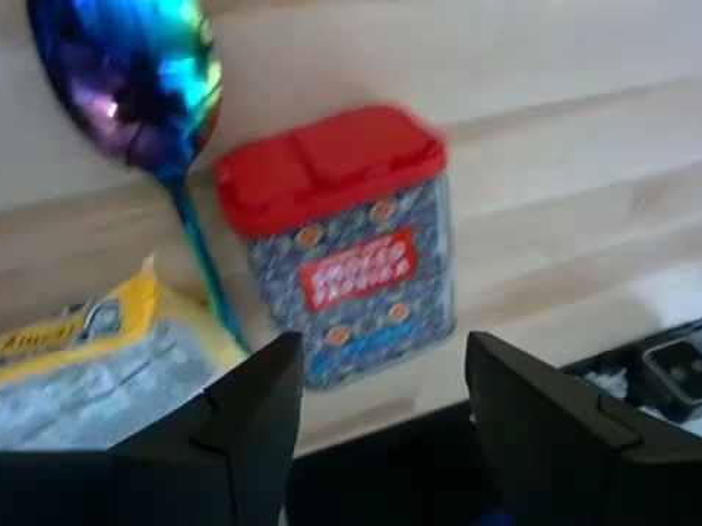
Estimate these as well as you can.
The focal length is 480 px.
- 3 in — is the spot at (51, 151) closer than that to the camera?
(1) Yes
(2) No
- 2
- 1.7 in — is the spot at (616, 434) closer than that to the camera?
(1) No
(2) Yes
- 1
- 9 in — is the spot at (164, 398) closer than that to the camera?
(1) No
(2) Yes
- 2
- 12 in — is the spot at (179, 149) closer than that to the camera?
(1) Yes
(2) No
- 1
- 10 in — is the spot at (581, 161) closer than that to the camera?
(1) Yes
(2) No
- 1
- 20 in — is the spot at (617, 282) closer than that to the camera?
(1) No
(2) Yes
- 2
